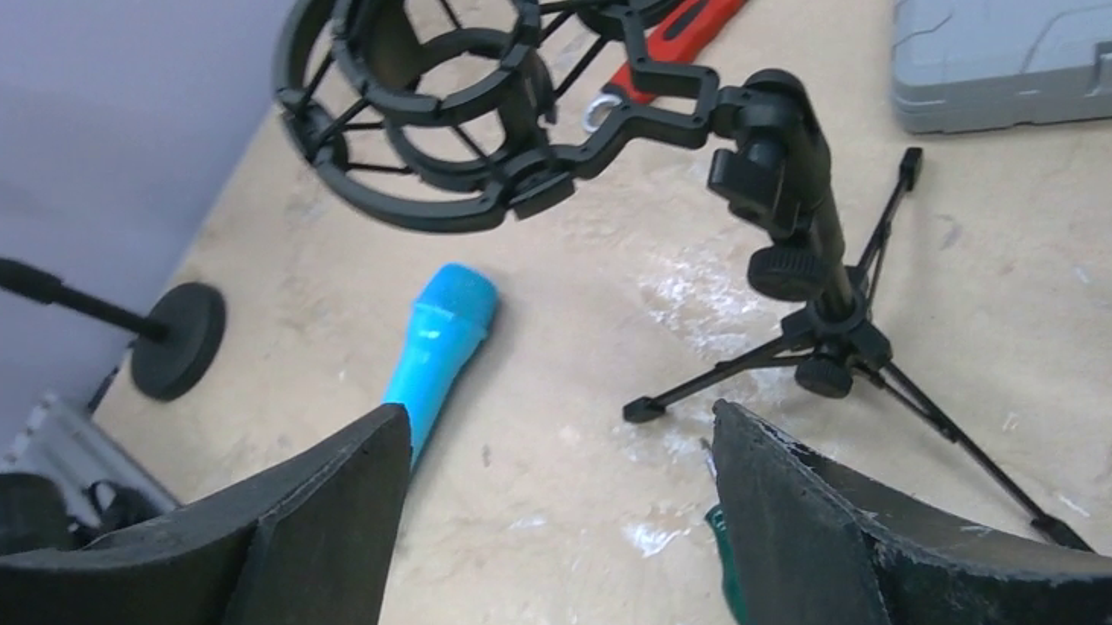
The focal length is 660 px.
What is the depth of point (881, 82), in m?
0.359
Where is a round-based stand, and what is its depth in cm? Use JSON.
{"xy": [172, 359], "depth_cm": 56.0}
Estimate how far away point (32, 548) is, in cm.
37.0
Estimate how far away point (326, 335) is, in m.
0.500
